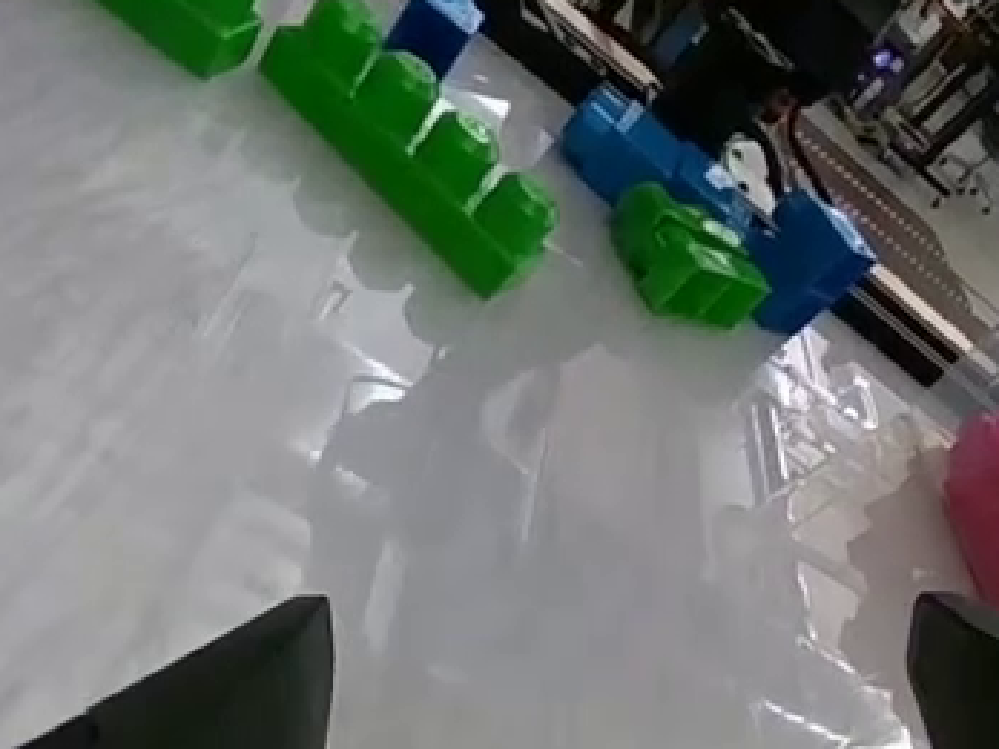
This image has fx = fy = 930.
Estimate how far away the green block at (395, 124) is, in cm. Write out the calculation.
Physical size ≈ 12.6 cm
Endpoints: (297, 26), (534, 263)
Size in pixels = sqrt((534 - 297)^2 + (263 - 26)^2) = 335 px
Distance = focal length * physical size / size in pixels = 930 * 12.6 / 335 = 35.0 cm
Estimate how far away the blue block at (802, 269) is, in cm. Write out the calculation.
Physical size ≈ 5.5 cm
Endpoints: (763, 230), (834, 301)
Size in pixels = sqrt((834 - 763)^2 + (301 - 230)^2) = 100 px
Distance = focal length * physical size / size in pixels = 930 * 5.5 / 100 = 51.1 cm
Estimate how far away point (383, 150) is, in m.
0.349
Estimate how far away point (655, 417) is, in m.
0.385
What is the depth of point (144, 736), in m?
0.069
